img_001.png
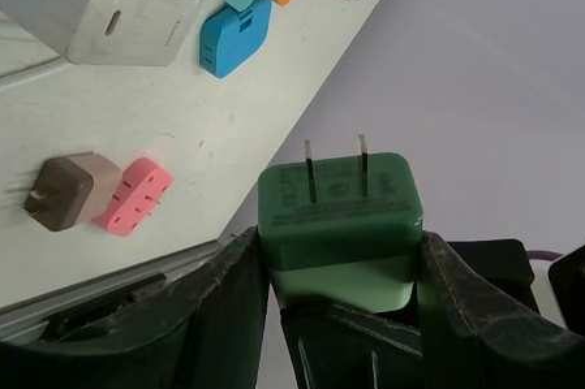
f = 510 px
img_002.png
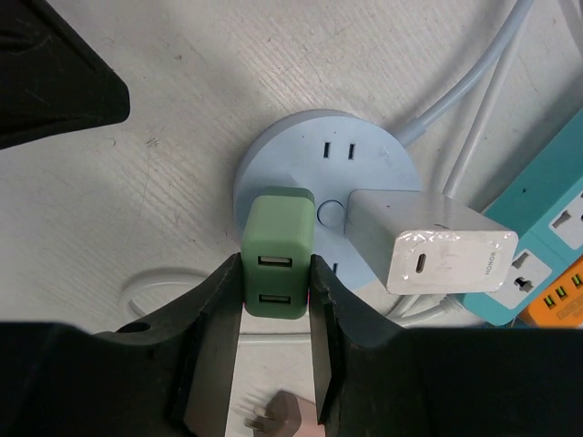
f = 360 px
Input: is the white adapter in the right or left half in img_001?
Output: left
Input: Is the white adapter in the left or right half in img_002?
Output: right
